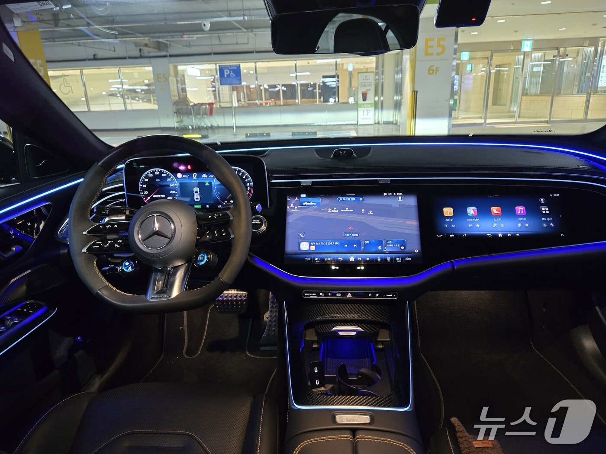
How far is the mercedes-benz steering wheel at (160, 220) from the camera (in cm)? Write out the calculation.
Edge pixels: (68, 223), (252, 223)
Real span ~ 37.1 cm
Span in the image = 252 - 68 = 184 px
Focal length ~ 400 px
Distance from the camera = focal length * real span / span in the image = 400 * 37.1 / 184 = 80.7 cm
